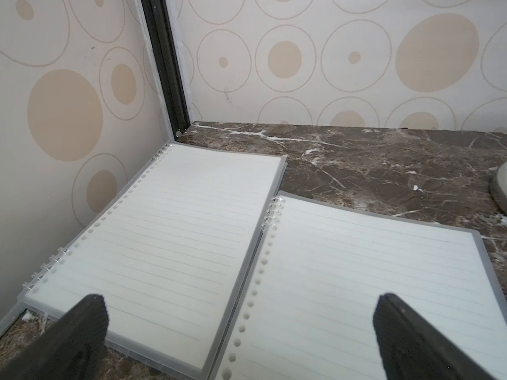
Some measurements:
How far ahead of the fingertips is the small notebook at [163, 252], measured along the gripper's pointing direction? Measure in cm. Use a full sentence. Along where the gripper points, the separation between its tips and the small notebook at [163, 252] is 13.2 cm.
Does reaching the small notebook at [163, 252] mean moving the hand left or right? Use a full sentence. Measured against the claw, the small notebook at [163, 252] lies left.
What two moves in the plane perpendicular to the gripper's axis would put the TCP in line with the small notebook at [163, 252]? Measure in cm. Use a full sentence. To center the small notebook at [163, 252] on the tool axis, the gripper moves 7.4 cm left and 10.9 cm down.
